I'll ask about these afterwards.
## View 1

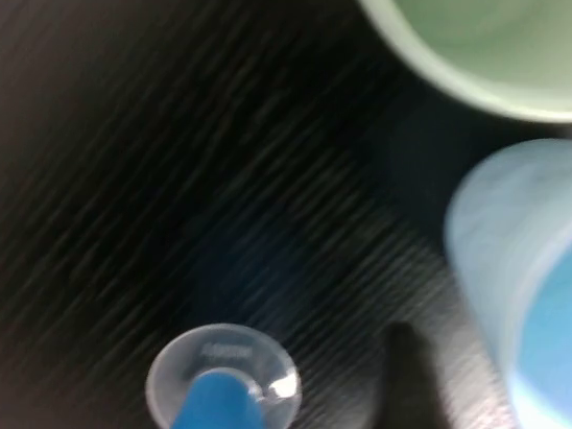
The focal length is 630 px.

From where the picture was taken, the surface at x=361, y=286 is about 225 millimeters away.
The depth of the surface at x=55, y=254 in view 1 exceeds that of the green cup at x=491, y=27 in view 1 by 34 millimeters.
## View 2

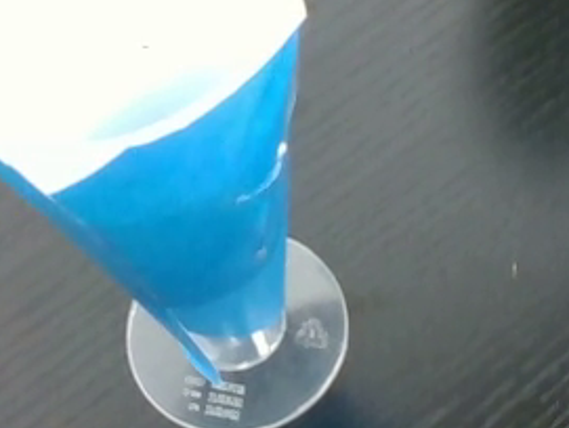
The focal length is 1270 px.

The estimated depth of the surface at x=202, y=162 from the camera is 194 millimeters.
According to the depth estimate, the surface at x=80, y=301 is 324 millimeters from the camera.
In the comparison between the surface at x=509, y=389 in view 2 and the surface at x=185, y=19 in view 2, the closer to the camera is the surface at x=185, y=19 in view 2.
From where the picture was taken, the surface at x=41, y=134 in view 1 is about 218 millimeters away.
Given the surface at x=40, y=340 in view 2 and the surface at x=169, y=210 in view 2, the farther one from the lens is the surface at x=40, y=340 in view 2.
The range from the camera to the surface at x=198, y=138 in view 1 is 213 millimeters.
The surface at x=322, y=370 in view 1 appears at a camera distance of 236 millimeters.
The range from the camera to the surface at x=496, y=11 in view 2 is 352 millimeters.
